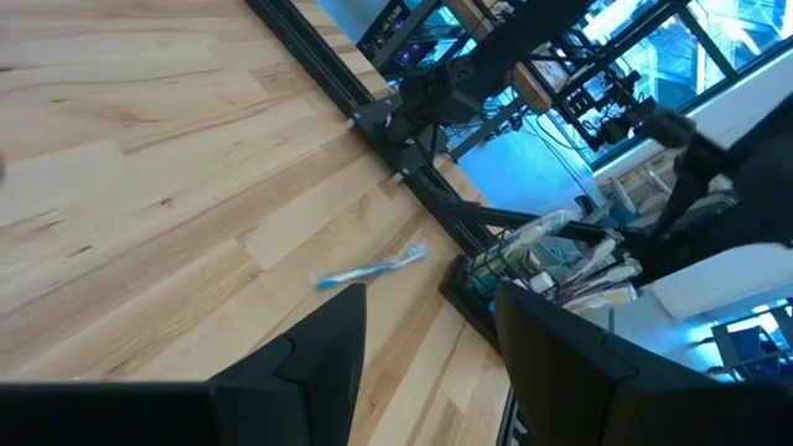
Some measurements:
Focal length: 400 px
how far is the hand from the toothbrush @ (x=414, y=254) at the finger tips
(in millimeters) 425
